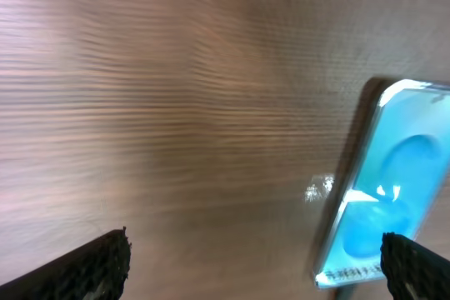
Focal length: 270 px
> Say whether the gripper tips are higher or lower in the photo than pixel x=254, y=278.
Higher.
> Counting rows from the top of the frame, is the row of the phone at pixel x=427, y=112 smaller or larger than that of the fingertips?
Smaller.
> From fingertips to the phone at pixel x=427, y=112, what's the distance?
119 millimetres.
